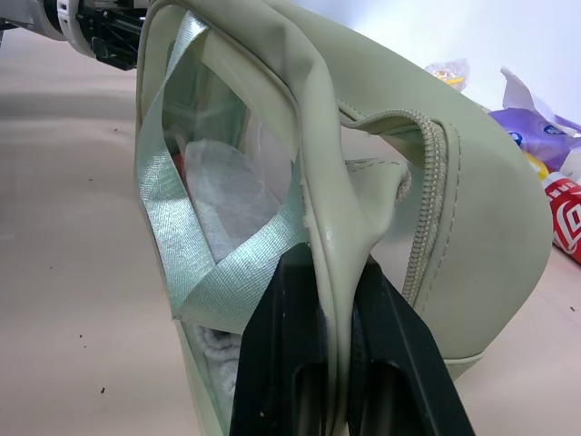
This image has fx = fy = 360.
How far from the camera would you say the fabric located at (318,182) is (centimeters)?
7.6 cm.
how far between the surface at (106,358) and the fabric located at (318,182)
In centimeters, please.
16.7 cm.
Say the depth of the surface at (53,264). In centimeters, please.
22.0 cm.
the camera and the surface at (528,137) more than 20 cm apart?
Yes.
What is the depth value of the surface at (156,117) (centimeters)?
18.0 cm.
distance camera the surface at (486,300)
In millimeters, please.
104 mm.
